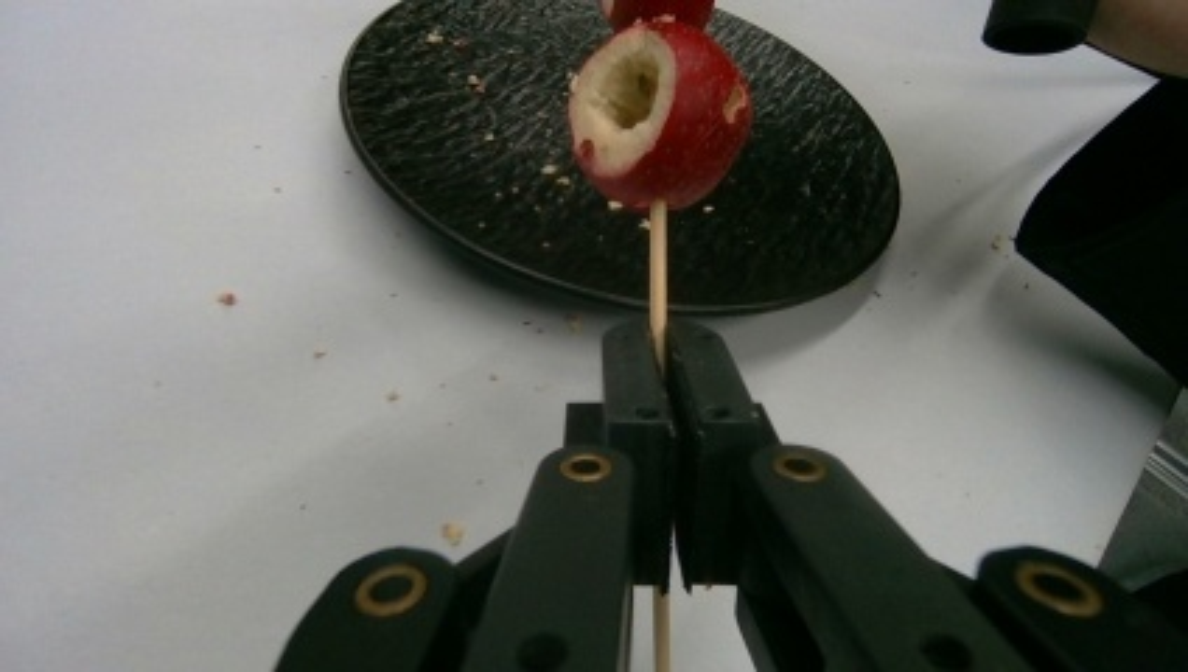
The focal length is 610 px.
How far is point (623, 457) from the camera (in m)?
0.07
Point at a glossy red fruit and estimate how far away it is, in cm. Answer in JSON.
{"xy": [662, 113], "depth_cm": 8.7}
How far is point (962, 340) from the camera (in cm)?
21.5
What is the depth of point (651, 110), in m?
0.09
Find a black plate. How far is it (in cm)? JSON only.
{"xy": [460, 65], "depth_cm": 23.7}
